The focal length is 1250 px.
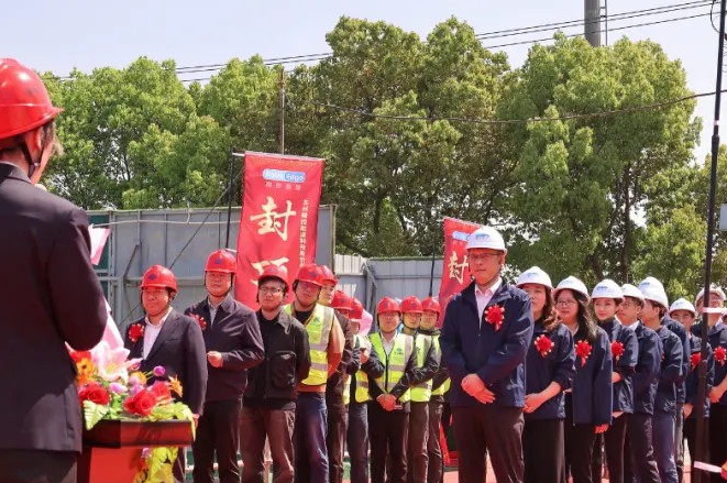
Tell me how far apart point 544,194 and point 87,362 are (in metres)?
32.3

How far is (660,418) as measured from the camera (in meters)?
10.5

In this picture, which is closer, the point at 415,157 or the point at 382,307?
the point at 382,307

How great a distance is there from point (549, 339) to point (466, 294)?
0.92 m

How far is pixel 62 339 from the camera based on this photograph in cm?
307

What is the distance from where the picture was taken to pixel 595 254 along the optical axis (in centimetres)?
3676

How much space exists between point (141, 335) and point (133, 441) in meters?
4.96

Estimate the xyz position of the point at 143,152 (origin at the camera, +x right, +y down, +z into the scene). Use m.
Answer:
(-8.44, -3.41, 48.10)

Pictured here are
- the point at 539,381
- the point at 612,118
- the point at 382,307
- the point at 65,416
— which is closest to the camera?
the point at 65,416

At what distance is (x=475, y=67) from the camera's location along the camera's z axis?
40.0m

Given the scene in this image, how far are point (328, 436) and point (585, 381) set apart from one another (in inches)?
119

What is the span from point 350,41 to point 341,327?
3036 centimetres

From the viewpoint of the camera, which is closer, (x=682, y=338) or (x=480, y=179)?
(x=682, y=338)

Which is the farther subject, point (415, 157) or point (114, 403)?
point (415, 157)

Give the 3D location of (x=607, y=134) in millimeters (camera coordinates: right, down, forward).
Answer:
(6948, -3029, 36012)

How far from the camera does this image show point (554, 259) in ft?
117

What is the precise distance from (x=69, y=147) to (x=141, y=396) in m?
47.2

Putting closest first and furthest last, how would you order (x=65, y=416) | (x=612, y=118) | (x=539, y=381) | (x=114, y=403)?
(x=65, y=416) < (x=114, y=403) < (x=539, y=381) < (x=612, y=118)

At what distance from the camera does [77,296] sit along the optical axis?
3011mm

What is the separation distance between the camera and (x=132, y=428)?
11.3 feet

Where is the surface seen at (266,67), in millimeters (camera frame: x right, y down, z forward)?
(-3974, -7118, 51710)

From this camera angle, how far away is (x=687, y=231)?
35.2 m

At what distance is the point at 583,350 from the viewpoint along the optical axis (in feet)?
28.7
